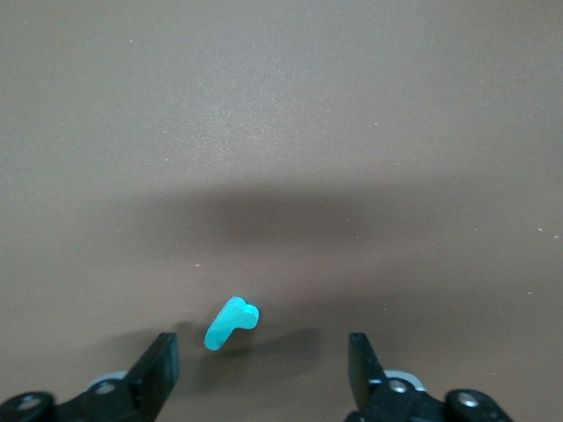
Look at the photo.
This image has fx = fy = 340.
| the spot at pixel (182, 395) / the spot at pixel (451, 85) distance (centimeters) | 19 |
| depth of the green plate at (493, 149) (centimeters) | not in this picture |
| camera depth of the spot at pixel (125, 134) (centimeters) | 15 |
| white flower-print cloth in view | N |
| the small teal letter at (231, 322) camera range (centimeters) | 15 |
